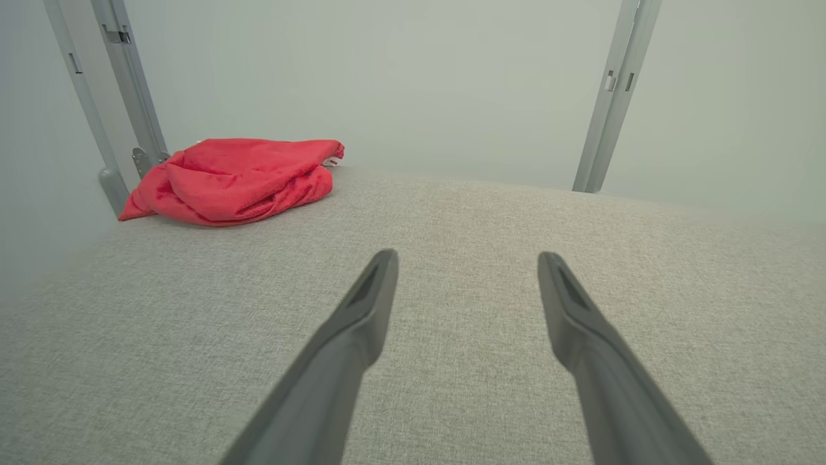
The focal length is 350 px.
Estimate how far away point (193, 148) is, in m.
0.35
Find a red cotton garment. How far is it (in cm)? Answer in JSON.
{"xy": [232, 180], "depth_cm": 34.7}
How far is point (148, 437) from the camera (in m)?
0.18
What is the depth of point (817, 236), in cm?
43.7
